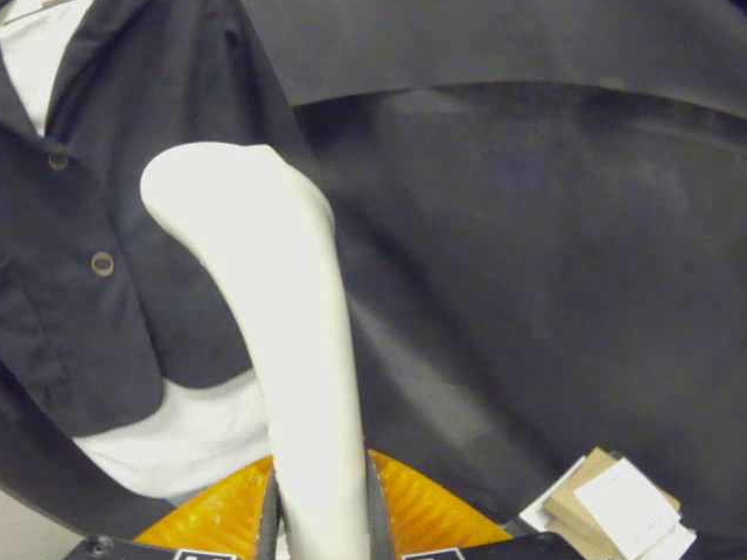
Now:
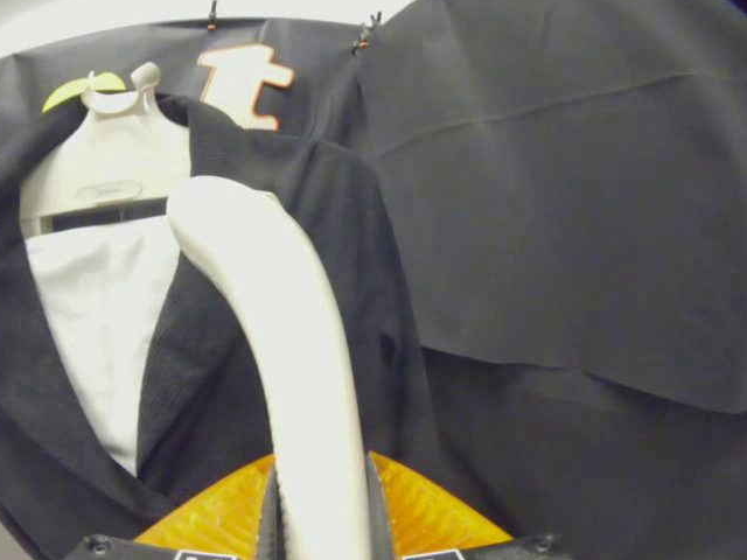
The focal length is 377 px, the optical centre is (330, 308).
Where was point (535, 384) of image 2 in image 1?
[393, 114]
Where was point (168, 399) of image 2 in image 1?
[76, 79]
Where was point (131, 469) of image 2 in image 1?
[42, 137]
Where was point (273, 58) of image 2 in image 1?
out of view
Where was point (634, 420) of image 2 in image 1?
[488, 118]
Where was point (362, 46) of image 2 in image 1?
out of view
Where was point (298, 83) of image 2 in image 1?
out of view
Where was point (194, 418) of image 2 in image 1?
[91, 91]
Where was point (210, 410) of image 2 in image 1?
[102, 84]
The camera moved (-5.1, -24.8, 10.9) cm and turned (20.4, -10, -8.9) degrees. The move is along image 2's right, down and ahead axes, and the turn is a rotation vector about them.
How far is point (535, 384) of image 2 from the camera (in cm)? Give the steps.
Same point in image 1: (393, 114)
Lens distortion: too large to triangulate
Depth by eye ≈ 45.5 cm
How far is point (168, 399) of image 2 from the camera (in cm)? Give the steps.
Same point in image 1: (76, 79)
Lens distortion: too large to triangulate
Depth by eye ≈ 22.4 cm
